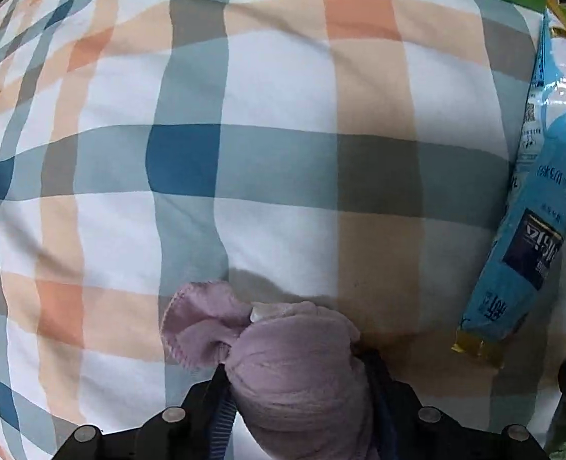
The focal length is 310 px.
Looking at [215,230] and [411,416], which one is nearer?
[411,416]

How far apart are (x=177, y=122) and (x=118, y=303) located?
0.248 feet

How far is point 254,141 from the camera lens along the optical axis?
0.105 metres

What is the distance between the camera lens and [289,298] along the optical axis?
0.104 m

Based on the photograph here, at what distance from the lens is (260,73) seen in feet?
0.346

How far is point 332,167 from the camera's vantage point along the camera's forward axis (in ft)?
0.333

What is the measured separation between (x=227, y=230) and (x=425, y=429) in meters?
0.087

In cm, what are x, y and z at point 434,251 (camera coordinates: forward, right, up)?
(9.6, 5.1, -0.6)

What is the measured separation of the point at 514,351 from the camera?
0.089 m

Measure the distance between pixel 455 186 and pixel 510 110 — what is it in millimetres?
45

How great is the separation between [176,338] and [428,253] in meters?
0.093

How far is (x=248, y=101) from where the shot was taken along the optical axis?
0.106 metres

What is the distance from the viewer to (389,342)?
100 millimetres

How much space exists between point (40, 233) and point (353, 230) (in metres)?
0.143

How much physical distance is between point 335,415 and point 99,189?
122 millimetres

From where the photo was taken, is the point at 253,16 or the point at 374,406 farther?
the point at 253,16

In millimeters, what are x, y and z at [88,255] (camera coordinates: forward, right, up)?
(114, -83, -8)

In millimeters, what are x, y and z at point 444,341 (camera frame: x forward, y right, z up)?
(96, 59, -39)

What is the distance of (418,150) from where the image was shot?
0.098 meters

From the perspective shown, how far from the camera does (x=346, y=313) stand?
10.1 centimetres

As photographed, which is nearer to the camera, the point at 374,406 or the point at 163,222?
the point at 374,406
